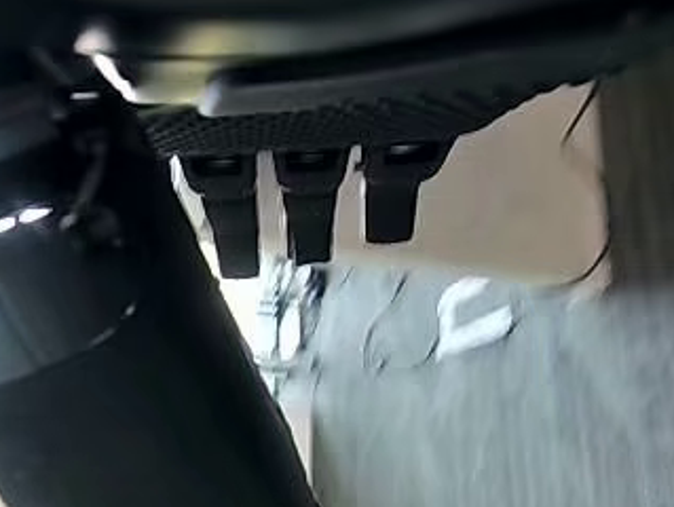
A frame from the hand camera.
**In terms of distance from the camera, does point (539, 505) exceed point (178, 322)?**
Yes

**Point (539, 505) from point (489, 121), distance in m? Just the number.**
1.217

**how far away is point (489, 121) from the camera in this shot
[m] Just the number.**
0.090

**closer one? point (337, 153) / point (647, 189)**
point (337, 153)

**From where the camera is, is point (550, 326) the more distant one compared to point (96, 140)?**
Yes

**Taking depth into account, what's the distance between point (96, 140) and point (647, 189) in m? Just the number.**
1.105

